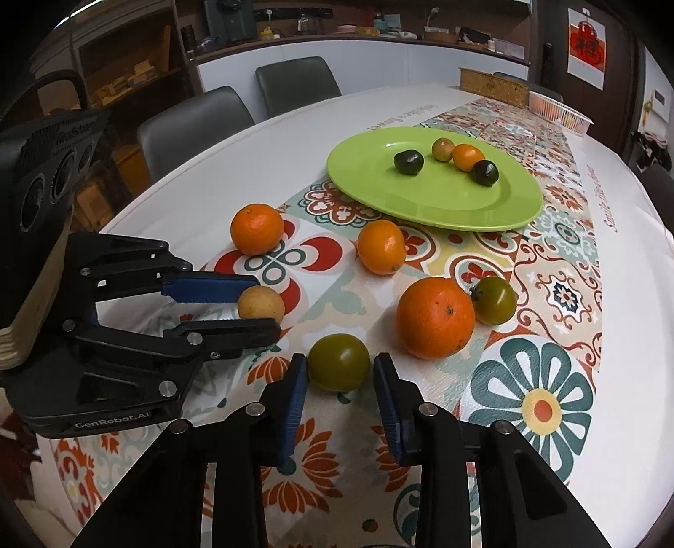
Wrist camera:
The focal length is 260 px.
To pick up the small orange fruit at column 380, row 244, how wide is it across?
2.8 centimetres
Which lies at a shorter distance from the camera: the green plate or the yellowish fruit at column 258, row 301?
The yellowish fruit
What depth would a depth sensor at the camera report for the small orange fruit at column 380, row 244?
14.6 centimetres
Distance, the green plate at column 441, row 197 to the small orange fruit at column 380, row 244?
10.1 centimetres
